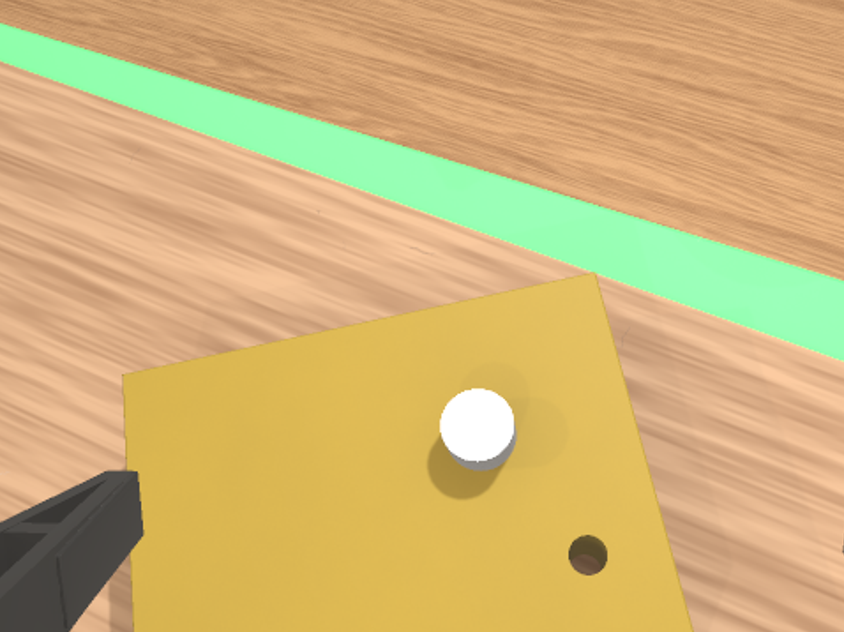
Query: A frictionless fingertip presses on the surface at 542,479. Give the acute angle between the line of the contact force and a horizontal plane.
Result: 90°.
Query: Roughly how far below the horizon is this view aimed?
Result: 66°.
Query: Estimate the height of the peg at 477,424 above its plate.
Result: 1.1cm.
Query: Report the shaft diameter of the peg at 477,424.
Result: 1.9cm.
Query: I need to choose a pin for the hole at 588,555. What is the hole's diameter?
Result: 1.0cm.
